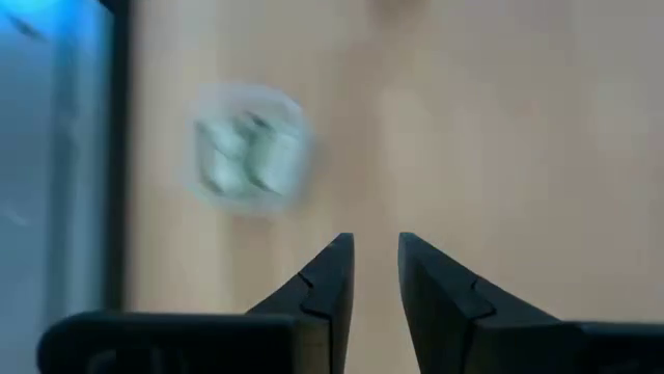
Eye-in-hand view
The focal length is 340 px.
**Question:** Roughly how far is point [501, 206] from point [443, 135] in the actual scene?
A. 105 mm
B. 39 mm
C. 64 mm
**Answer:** C

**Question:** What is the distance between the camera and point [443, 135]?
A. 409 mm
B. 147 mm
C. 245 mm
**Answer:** C

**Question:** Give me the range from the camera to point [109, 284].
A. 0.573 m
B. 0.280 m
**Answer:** B

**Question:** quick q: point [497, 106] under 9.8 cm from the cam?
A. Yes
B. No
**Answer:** B

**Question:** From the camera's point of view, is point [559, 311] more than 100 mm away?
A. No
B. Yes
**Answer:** B

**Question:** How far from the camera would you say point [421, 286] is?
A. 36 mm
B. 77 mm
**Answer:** B

